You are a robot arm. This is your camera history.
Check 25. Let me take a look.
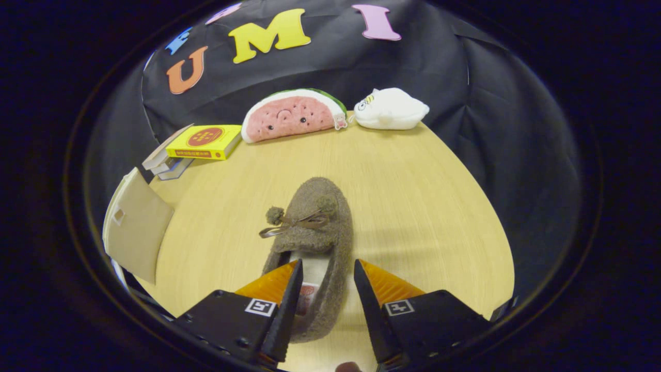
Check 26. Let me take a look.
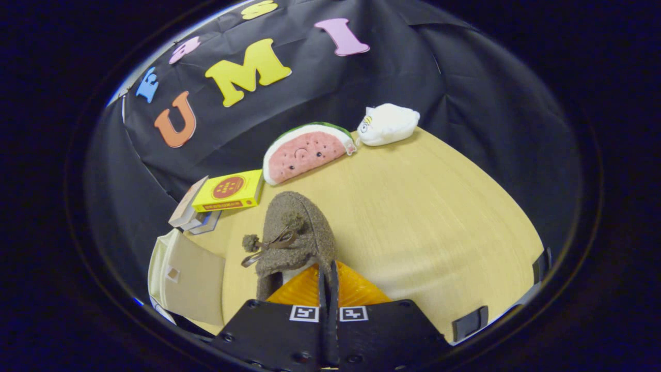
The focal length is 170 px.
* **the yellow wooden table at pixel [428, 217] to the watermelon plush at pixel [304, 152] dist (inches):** 14.6
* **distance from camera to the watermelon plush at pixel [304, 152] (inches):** 18.2
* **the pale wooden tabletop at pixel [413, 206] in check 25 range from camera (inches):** 9.9
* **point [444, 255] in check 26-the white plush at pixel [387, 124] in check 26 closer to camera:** point [444, 255] in check 26
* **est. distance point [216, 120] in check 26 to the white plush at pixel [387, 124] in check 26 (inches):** 29.9
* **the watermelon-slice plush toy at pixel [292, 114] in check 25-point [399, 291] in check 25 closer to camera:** point [399, 291] in check 25
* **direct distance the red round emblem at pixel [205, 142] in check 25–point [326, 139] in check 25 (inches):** 15.4
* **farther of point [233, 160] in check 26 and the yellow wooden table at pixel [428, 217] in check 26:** point [233, 160] in check 26
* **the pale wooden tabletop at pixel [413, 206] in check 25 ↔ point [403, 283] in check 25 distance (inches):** 7.1
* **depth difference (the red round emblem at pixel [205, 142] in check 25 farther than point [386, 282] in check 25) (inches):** 11.2
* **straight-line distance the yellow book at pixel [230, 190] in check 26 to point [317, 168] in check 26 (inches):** 12.3
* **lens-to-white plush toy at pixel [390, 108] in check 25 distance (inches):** 13.7
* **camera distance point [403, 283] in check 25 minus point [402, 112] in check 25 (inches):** -10.0
